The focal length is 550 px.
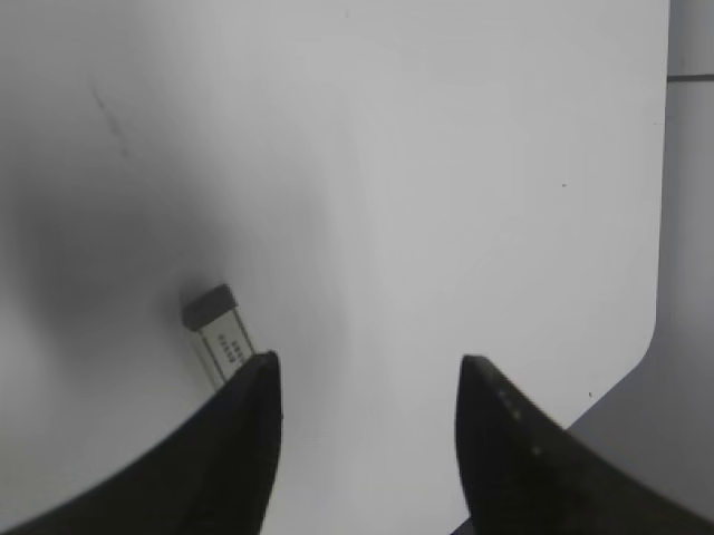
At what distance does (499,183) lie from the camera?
0.864 ft

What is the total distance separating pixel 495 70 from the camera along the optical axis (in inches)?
9.67

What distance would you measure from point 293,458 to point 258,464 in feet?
0.400

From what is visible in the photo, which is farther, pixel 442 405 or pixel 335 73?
pixel 442 405

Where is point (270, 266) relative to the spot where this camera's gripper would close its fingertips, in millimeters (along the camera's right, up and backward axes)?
(-32, 25, -70)

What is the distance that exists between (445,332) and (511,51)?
13.2 centimetres

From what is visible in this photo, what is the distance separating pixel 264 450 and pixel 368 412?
13.8 cm

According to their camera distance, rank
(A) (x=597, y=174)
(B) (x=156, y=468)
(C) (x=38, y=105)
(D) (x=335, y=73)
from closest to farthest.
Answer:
(B) (x=156, y=468) < (C) (x=38, y=105) < (D) (x=335, y=73) < (A) (x=597, y=174)

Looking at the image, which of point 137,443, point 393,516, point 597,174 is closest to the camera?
point 137,443

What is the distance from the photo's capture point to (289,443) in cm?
21.1

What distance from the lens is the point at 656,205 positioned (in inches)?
14.87

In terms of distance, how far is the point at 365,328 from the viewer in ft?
0.738

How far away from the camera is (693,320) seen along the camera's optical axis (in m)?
0.415

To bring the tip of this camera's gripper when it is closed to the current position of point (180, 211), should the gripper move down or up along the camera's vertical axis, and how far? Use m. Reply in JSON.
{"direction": "up", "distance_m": 0.043}

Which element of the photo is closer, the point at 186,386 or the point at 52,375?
the point at 52,375

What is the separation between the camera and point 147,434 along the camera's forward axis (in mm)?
173

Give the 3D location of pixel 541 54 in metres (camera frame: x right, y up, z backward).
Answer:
(0.088, 0.093, -0.264)

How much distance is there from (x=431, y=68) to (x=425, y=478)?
0.192 meters

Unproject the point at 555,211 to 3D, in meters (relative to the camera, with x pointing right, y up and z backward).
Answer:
(0.108, 0.020, -0.299)

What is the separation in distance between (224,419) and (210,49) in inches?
4.53

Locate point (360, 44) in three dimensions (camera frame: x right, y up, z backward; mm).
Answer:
(1, 73, -196)

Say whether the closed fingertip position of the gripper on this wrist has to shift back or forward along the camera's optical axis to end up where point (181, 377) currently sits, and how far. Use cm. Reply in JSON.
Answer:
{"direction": "forward", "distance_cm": 5.6}

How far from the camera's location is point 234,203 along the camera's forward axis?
6.96 inches

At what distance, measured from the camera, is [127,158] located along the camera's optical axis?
0.153m

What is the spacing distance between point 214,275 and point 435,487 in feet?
0.565

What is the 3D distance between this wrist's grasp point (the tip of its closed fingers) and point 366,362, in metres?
0.110
